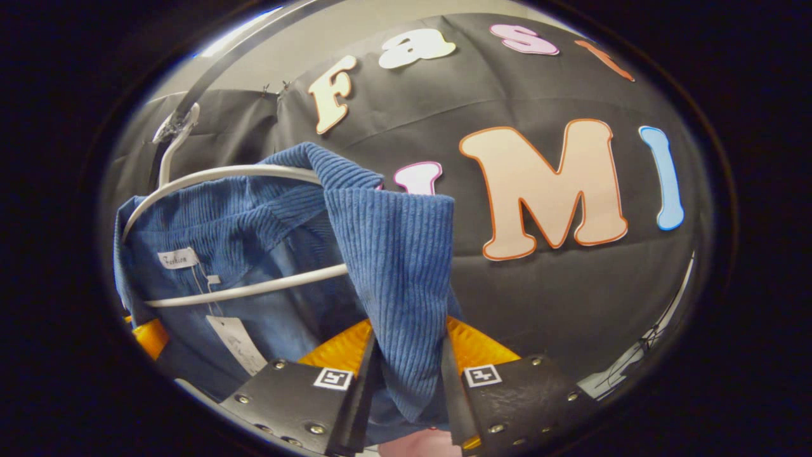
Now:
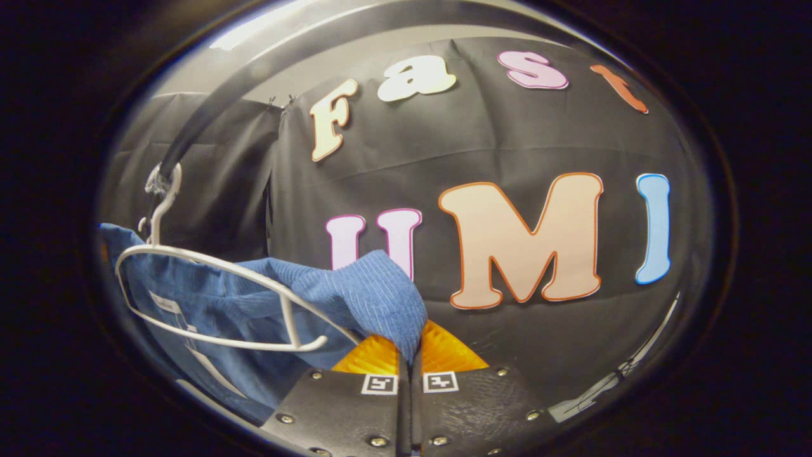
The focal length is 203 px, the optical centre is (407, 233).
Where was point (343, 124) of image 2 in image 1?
[346, 95]
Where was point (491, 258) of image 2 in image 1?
[520, 199]
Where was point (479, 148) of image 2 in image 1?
[491, 99]
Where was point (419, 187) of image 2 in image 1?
[435, 140]
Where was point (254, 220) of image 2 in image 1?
hidden
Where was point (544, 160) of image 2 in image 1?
[554, 109]
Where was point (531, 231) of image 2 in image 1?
[556, 171]
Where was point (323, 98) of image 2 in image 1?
[322, 76]
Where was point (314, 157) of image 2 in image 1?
[319, 130]
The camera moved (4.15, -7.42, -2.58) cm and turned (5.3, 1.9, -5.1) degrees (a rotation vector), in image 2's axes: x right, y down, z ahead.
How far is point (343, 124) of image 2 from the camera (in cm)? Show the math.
Same point in image 1: (346, 95)
Lens distortion: too large to triangulate
Depth by eye ≈ 57.6 cm
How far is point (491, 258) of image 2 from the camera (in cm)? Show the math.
Same point in image 1: (520, 199)
Lens distortion: too large to triangulate
Depth by eye ≈ 37.7 cm
